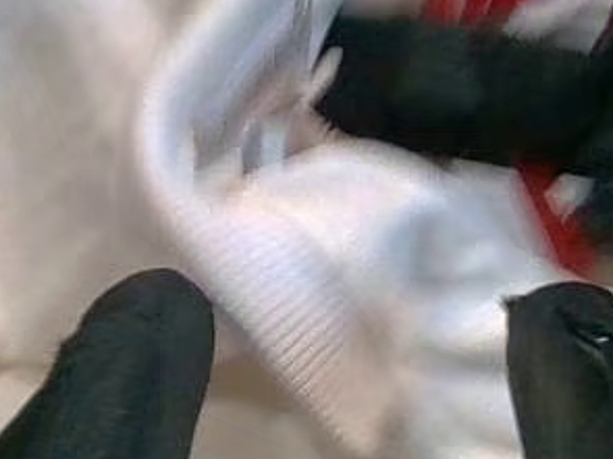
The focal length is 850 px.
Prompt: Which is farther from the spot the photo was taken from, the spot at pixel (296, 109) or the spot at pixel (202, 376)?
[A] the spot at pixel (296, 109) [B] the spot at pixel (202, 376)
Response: A

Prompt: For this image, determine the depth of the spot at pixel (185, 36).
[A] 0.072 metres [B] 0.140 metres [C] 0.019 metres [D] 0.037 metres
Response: B

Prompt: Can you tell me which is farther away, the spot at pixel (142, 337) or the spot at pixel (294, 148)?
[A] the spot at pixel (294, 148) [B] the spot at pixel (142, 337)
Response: A

